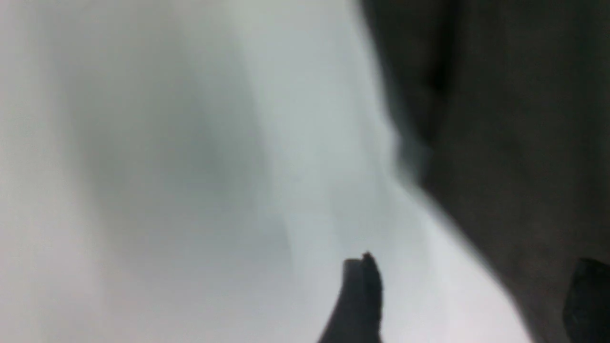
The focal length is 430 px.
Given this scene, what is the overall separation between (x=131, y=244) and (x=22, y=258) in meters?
0.041

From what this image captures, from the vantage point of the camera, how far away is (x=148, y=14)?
16.3cm

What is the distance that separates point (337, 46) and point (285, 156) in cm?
4.9

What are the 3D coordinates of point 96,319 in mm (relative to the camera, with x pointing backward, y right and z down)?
(-178, -85, 58)

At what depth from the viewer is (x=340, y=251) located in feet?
0.622

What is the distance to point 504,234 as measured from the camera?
0.648 ft

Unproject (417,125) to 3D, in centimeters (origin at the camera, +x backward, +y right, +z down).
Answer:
(-18.5, 4.8, -2.2)

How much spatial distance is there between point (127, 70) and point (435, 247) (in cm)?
14.9

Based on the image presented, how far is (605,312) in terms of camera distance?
0.107m

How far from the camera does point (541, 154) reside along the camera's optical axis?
0.626ft

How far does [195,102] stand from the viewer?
0.171m

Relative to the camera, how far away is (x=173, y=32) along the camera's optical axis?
16.6 cm

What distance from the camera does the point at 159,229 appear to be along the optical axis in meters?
0.176

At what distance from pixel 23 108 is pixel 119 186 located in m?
0.044

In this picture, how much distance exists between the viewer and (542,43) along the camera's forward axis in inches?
7.16

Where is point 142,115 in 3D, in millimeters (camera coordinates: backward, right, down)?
(-169, -63, -24)

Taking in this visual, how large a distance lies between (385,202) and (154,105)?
4.08 inches

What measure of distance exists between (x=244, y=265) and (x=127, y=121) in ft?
0.246
